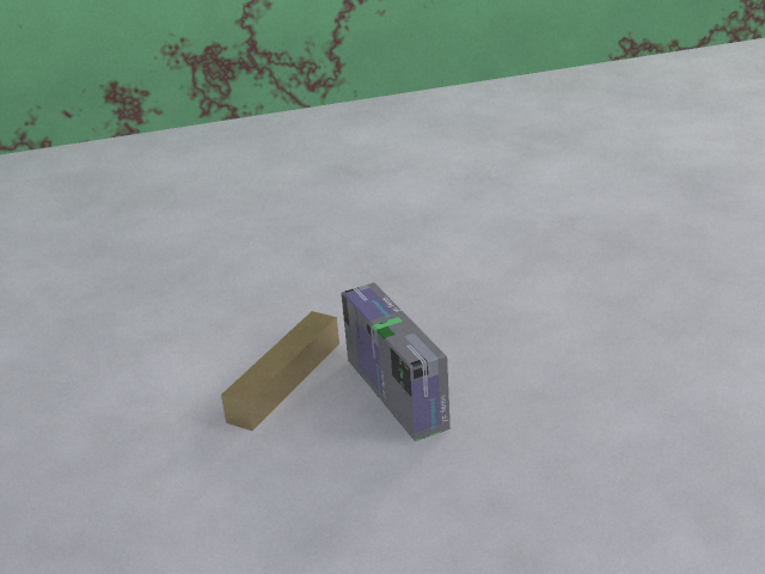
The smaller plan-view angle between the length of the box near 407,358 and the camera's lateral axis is 65°.
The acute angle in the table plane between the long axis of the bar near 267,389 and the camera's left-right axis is 61°.
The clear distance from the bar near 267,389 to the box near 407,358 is 0.5 inches.
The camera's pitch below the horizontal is 30°.
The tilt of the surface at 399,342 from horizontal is 1°.
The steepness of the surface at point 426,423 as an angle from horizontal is 90°.
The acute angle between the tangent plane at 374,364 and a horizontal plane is 90°.
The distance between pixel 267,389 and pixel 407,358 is 2.8 inches.
